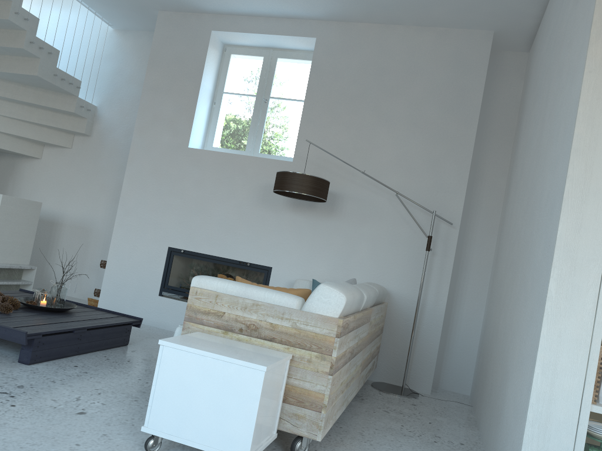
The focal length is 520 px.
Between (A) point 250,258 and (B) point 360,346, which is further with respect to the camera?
(A) point 250,258

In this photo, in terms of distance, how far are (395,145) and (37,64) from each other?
371cm

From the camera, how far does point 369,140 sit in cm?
480

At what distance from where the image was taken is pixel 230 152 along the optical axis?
5.49 m

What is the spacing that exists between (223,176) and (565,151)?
11.3 feet

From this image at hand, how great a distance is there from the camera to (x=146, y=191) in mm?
5345

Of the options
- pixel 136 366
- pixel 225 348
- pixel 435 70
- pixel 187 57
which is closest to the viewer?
pixel 225 348

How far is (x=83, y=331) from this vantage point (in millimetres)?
3585

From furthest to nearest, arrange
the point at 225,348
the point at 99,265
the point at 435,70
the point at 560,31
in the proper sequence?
the point at 99,265, the point at 435,70, the point at 560,31, the point at 225,348

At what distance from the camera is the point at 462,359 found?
478 cm

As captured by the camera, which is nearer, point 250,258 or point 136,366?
point 136,366

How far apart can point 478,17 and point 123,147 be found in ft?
13.2

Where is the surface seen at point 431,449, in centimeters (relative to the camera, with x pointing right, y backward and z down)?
(75, -301, 126)

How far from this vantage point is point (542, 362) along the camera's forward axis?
2.13 meters

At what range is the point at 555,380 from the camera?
2.11 m

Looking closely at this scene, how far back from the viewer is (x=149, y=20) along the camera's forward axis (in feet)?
19.1

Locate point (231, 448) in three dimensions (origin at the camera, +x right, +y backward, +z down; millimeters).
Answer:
(-283, -2118, 880)

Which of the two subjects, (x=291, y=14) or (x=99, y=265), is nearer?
(x=291, y=14)

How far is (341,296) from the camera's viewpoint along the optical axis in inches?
98.2

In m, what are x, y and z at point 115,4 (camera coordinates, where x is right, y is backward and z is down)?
(-1.98, -5.57, -2.43)

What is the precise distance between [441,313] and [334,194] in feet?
4.69

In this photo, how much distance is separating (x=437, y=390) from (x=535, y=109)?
2562mm

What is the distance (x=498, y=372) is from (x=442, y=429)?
62 centimetres
